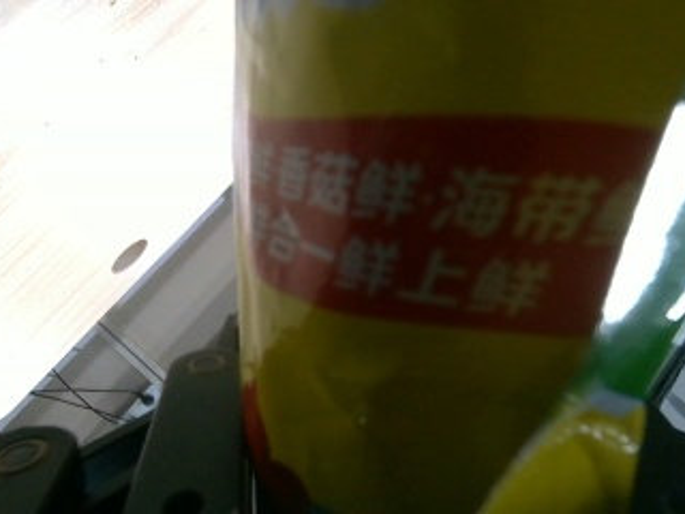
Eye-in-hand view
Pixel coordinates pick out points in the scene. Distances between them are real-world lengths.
Length of the straight line joining point <587, 219> and point <3, 375>? Tell me briefly. -> Around 587 mm, point to point.
Give me the range from the camera to the bag near <450, 215>. Tell me briefly. -> Somewhere near 51 mm.
Which one is farther, camera-wise: point <3, 375> or point <75, 110>? Tell me briefly. -> Point <3, 375>, it's more distant.
Guess how far point <187, 448> is from the lens. Tell me briefly. -> Roughly 62 mm from the viewpoint.
